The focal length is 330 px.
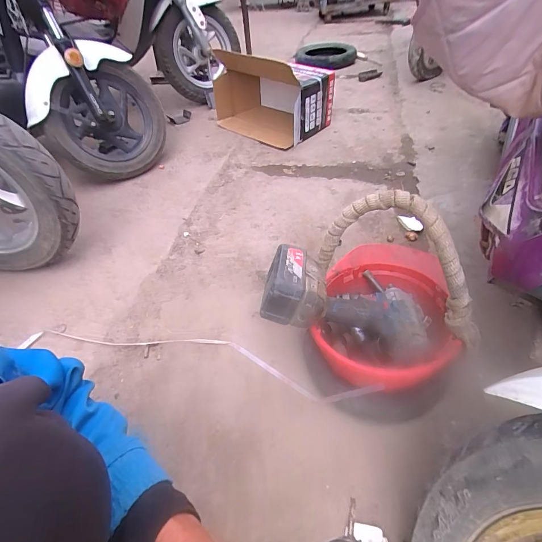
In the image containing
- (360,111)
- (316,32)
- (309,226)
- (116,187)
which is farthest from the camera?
(316,32)

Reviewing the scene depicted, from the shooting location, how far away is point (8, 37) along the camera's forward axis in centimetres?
98.6

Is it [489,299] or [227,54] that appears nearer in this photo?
[489,299]

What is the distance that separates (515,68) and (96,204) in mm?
1040

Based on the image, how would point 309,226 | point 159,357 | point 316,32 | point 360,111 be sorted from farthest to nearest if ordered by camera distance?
point 316,32
point 360,111
point 309,226
point 159,357

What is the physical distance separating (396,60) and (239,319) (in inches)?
73.41

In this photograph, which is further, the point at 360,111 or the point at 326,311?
the point at 360,111

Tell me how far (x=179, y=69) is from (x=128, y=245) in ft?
3.461

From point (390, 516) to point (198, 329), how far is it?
0.448 metres

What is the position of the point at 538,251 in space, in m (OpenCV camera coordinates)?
(0.270, -0.019, 0.327)

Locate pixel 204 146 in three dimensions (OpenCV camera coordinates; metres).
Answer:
(-0.256, -0.483, 1.259)

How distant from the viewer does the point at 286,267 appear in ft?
1.506

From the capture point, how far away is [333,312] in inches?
18.23

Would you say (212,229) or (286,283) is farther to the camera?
(212,229)

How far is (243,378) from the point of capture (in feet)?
1.962

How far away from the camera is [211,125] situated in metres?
1.394

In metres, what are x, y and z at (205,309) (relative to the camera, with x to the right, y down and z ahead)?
(-0.145, 0.085, 0.720)

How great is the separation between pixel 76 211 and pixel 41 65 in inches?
23.28

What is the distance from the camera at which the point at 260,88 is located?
1273mm

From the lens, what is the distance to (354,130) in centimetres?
127.5

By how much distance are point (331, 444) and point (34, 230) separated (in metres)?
0.769

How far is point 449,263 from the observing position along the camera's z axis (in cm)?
39.0

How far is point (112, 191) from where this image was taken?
105.4 centimetres
